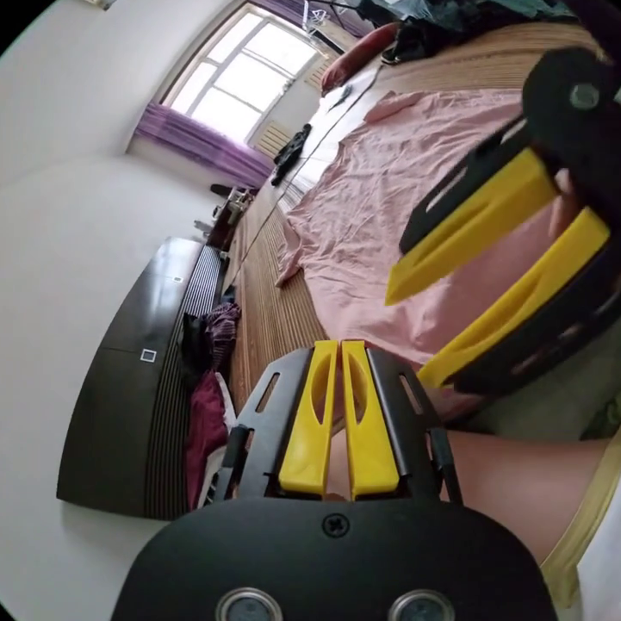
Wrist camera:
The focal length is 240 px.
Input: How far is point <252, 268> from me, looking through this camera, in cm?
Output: 135.7
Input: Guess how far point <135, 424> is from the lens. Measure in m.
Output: 1.055
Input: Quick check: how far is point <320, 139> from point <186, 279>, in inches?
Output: 66.2
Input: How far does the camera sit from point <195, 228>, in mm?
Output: 3183
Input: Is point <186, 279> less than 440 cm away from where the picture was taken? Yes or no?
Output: yes
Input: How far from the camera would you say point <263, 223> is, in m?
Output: 1.549
